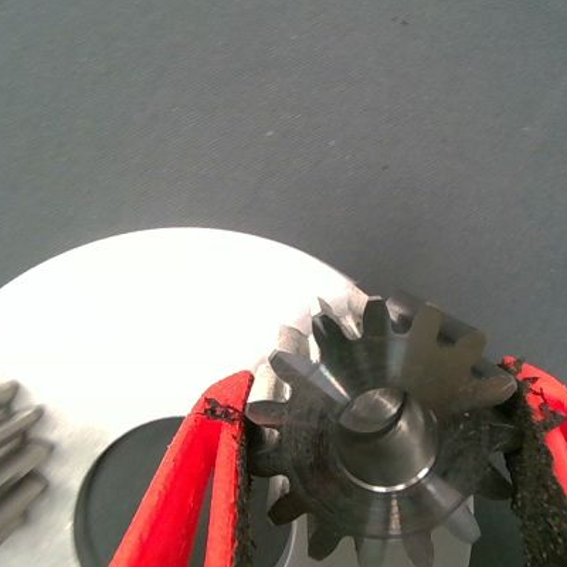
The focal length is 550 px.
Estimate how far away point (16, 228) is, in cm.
13.1
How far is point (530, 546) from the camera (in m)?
0.077
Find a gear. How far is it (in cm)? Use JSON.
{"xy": [387, 434], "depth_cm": 8.0}
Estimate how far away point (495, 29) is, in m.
0.149
